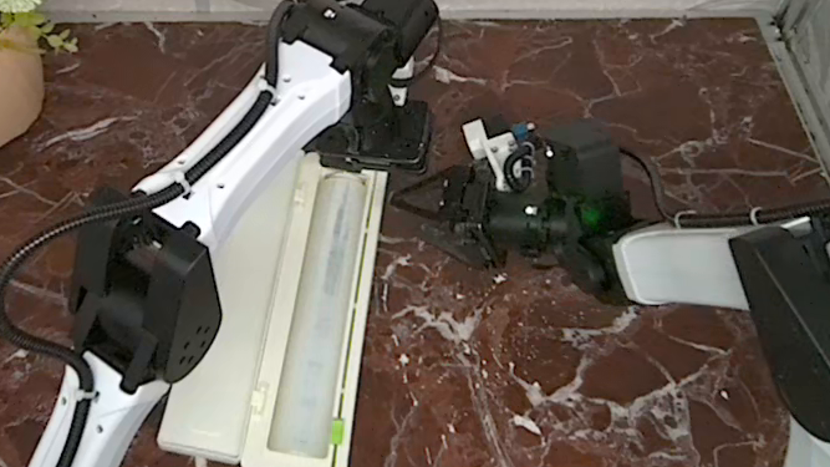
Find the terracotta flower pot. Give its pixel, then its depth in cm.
(0, 87), 96.5 cm
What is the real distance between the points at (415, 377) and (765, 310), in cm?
43.2
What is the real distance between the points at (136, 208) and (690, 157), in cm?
74.6
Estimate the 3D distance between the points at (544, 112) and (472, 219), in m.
0.334
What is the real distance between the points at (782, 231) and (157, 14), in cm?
88.2
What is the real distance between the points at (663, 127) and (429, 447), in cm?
49.8
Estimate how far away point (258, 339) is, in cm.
86.1
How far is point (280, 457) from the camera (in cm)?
79.5
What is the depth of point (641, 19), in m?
1.247
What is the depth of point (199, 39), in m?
1.216
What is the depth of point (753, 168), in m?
1.075
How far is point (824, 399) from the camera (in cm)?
52.2
